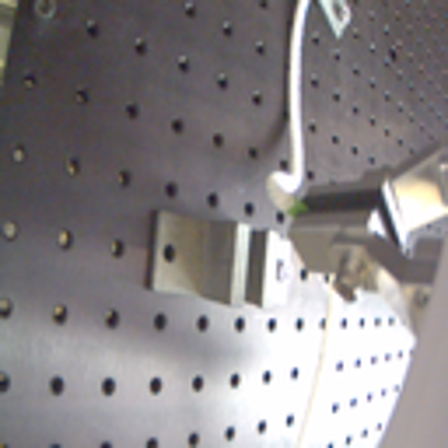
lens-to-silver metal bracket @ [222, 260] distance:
0.17 m
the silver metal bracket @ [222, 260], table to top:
0.03 m
